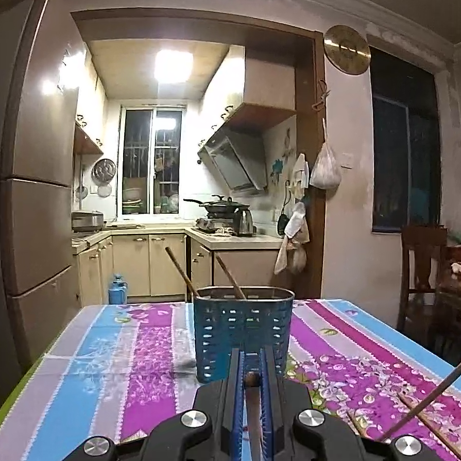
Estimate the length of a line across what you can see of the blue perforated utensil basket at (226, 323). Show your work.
True span ~ 14.3 cm
Edges: (195, 334), (289, 333)
Span in pixels = sqrt((289 - 195)**2 + (334 - 333)**2) = 94 px
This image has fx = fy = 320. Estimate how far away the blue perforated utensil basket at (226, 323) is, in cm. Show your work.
Distance from the camera = focal length * true span / span in pixels = 320 * 14.3 / 94 = 48.7 cm
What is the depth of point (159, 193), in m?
3.58
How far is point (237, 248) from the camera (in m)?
1.91
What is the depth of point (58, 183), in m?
1.07
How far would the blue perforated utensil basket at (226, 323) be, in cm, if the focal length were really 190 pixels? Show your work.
Distance from the camera = focal length * true span / span in pixels = 190 * 14.3 / 94 = 28.9 cm
